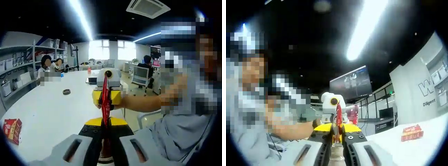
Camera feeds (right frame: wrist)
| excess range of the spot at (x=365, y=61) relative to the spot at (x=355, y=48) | 72 centimeters. |
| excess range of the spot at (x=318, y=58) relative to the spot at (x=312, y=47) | 41 centimeters. |
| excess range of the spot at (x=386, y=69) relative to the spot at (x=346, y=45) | 65 centimeters. |
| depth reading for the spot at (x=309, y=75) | 308 centimeters. |
